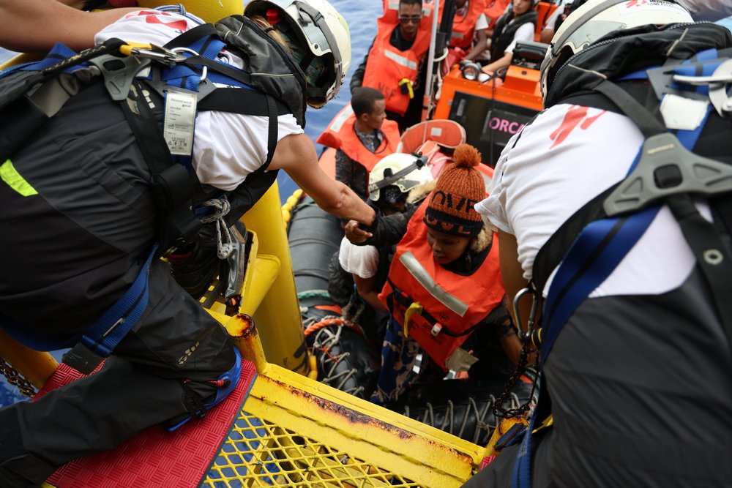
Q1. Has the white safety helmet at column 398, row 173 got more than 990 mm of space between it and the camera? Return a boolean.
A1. True

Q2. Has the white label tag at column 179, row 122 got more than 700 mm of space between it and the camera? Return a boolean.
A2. True

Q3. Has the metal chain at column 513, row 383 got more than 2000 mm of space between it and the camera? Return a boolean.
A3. False

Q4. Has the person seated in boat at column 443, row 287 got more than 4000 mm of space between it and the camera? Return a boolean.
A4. False

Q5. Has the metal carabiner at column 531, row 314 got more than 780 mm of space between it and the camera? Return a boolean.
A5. True

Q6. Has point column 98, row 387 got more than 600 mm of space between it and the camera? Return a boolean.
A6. True

